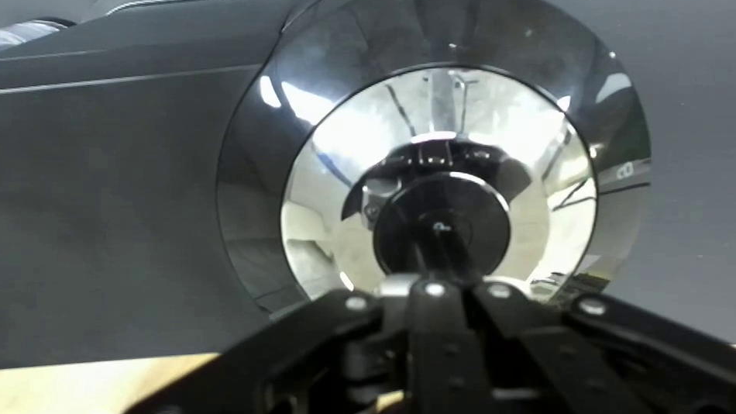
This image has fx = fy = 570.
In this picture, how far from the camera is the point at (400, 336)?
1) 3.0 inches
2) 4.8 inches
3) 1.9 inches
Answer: 2
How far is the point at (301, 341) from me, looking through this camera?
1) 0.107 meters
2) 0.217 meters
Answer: 1
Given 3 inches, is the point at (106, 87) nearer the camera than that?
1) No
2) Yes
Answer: 1
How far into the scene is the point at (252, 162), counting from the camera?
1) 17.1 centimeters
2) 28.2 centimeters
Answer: 1
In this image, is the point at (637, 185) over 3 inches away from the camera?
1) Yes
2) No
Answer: 1
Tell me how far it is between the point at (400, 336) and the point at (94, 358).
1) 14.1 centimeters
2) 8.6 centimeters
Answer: 1
